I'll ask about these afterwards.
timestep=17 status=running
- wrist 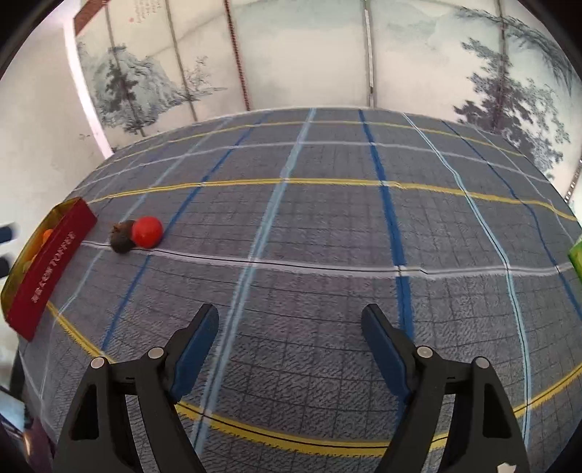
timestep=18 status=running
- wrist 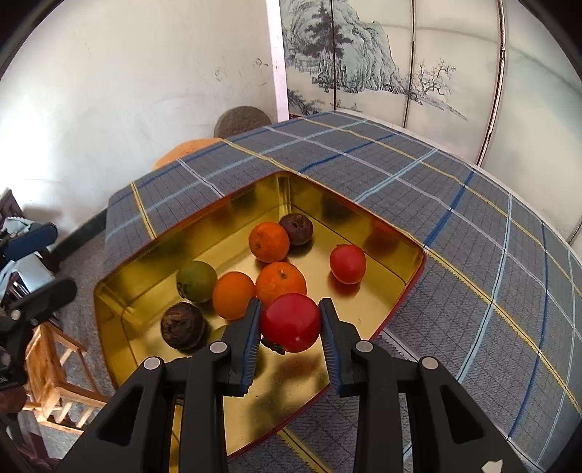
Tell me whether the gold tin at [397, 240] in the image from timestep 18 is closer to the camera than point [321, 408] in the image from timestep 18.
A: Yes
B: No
B
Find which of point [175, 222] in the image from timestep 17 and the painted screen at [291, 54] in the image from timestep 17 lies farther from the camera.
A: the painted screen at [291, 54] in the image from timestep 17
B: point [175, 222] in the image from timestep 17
A
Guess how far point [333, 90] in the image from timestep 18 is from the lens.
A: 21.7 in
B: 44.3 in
B
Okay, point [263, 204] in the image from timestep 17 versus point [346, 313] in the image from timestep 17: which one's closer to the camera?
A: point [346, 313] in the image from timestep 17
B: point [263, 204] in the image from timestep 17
A
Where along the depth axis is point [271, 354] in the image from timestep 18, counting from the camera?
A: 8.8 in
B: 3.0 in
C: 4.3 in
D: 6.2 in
D
